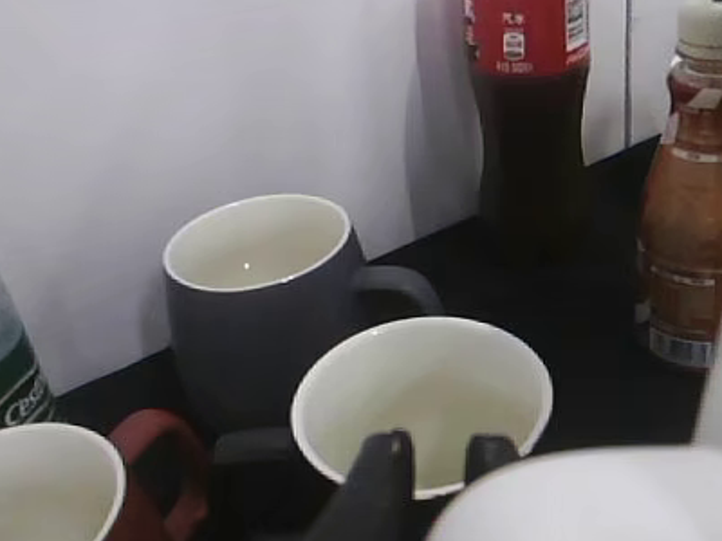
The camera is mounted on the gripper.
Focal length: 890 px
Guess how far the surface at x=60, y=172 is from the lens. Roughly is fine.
39 cm.
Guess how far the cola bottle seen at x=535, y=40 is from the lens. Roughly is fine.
39 cm.
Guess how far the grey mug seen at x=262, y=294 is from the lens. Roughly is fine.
33 cm.
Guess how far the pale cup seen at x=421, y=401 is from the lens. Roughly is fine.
30 cm.
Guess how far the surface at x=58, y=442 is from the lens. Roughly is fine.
28 cm.
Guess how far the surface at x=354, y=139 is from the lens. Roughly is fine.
46 cm.
